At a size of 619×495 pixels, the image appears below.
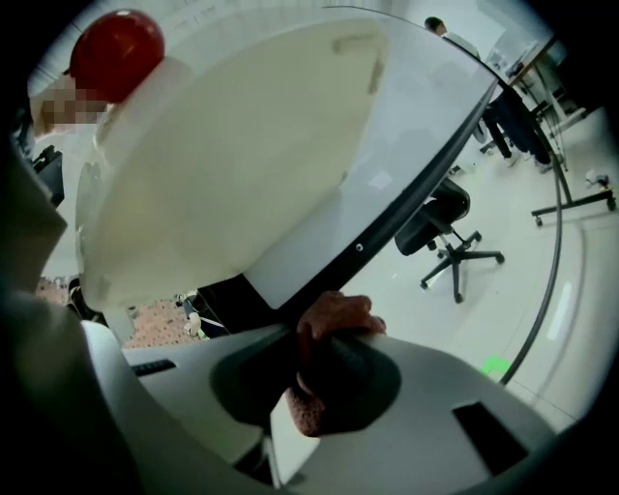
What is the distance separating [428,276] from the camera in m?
1.119

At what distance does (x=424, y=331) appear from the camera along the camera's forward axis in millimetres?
1053

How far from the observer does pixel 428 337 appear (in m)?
1.012

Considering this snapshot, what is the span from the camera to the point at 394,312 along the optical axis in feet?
4.245

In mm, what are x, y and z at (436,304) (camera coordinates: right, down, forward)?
(1210, 544, 1053)

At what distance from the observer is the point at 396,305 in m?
1.310

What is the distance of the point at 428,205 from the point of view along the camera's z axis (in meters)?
0.596

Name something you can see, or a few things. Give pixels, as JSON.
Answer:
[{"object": "reddish-brown cloth", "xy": [334, 314]}, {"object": "red ball", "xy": [116, 43]}]

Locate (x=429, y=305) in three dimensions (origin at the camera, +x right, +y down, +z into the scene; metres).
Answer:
(1.155, 0.566, 1.085)

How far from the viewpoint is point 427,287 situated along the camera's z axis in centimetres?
113.0

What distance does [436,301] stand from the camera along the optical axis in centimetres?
105.8
